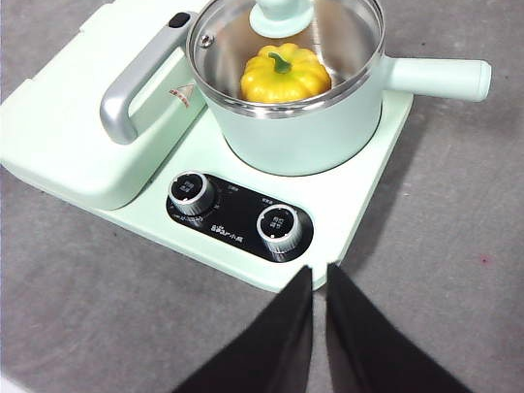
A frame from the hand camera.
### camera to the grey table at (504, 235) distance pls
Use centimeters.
38.7cm

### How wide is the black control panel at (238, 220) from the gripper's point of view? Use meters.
0.049m

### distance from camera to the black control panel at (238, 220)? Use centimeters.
35.8cm

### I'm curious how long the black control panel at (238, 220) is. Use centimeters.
12.4cm

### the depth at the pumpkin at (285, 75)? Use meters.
0.375m

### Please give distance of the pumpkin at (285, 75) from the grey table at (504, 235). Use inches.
9.4in

